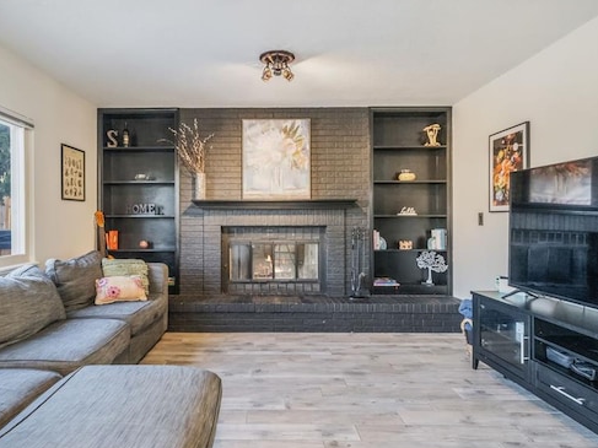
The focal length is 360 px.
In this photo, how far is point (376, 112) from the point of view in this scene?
14.2ft

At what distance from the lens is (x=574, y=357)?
2212 millimetres

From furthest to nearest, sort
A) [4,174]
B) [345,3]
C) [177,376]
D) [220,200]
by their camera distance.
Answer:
[220,200] → [4,174] → [345,3] → [177,376]

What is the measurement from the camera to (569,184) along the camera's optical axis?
229cm

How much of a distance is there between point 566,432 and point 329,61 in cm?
285

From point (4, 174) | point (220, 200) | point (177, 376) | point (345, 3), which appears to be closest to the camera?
point (177, 376)

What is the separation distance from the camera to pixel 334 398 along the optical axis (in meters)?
2.38

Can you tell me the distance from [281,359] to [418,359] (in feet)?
3.66

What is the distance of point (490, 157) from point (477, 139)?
0.34 meters

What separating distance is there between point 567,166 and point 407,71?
153 centimetres

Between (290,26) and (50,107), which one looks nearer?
(290,26)

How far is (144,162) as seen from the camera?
4327 mm

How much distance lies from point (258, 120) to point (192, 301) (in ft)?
7.05

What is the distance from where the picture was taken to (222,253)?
13.8ft

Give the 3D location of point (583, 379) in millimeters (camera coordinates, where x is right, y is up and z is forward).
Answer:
(1505, -828, 2132)

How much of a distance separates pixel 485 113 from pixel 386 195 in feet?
4.44

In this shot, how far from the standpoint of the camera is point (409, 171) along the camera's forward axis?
452cm

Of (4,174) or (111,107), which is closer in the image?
(4,174)

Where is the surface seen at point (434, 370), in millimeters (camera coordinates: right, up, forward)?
(1006, -1103, 2906)

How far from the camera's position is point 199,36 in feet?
7.94

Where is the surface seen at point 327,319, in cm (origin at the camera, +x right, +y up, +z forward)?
(27, -97, 378)

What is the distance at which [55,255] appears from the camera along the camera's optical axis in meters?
3.16

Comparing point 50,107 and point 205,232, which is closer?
point 50,107
